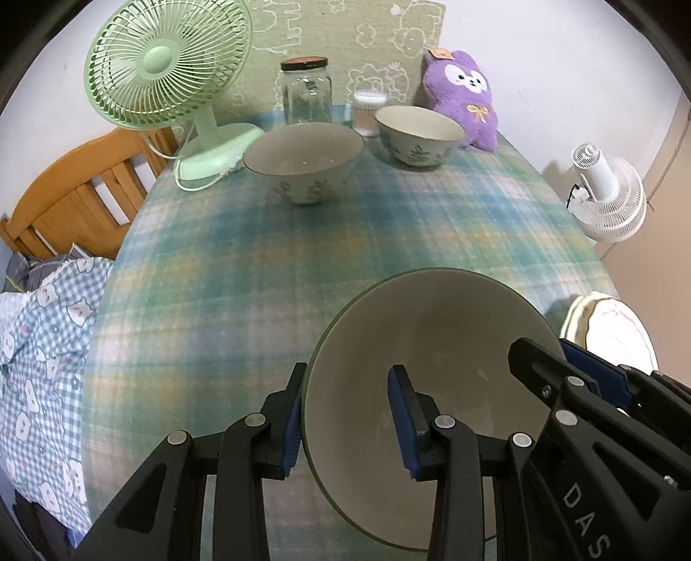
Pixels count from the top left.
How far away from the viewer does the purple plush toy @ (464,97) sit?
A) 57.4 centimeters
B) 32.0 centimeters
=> B
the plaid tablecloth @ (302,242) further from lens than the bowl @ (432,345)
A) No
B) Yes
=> B
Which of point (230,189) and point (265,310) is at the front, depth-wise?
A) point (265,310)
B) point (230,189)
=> A
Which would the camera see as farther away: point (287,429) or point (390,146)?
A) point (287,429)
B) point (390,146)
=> B
